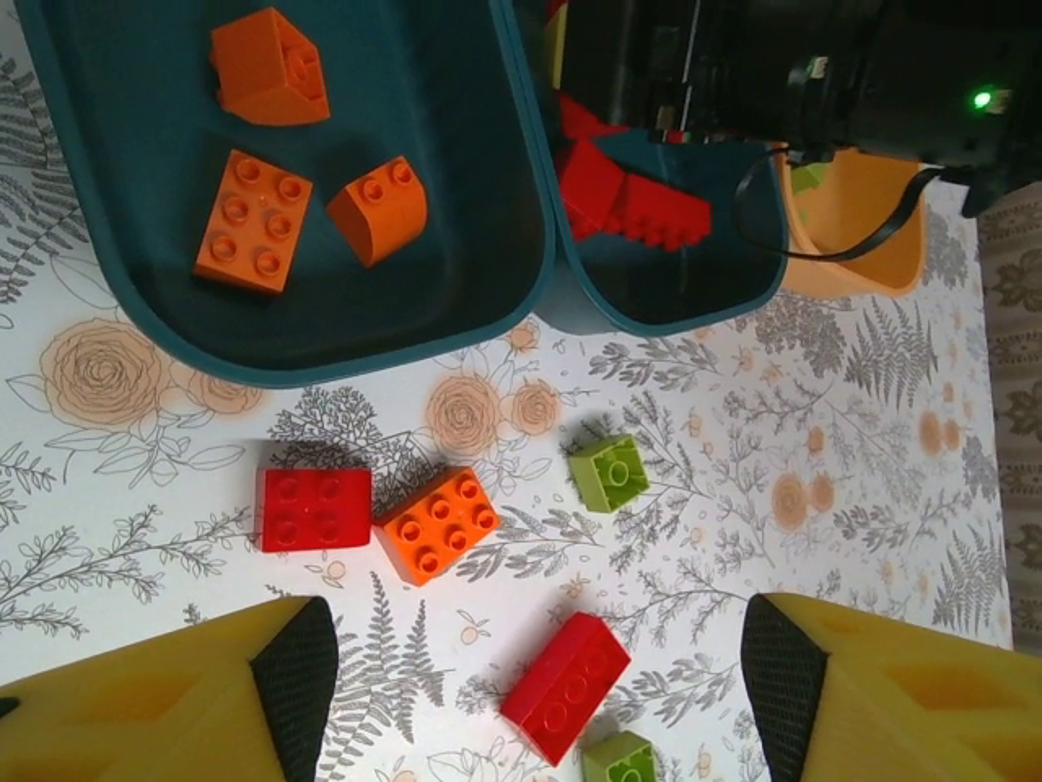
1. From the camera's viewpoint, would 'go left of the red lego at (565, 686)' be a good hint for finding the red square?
Yes.
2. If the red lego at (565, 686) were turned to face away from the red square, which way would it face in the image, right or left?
Right.
